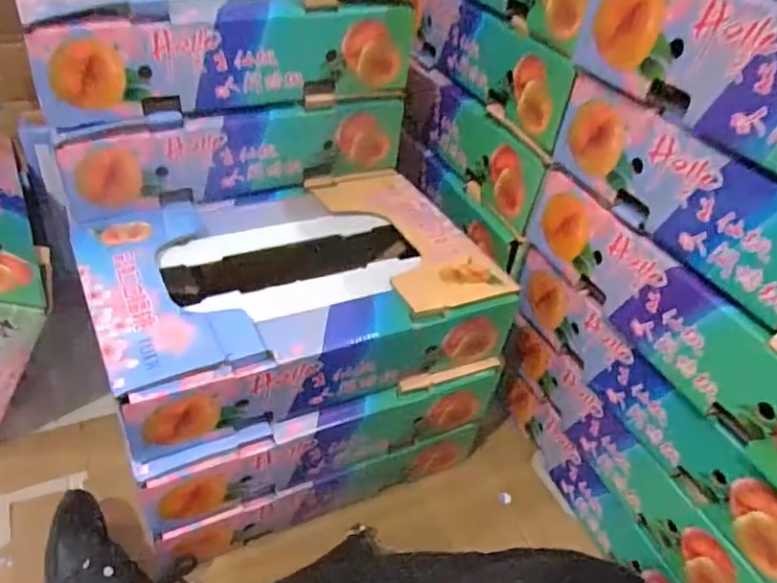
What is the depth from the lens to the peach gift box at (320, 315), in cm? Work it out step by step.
Edges: (106, 377), (502, 269)
Physical size across the line of sight ≈ 44.2 cm
Size in pixels = √((502 − 106)² + (377 − 269)²) = 410 px
Focal length ≈ 600 px
Depth = focal length × physical size / size in pixels = 600 × 44.2 / 410 = 64.7 cm
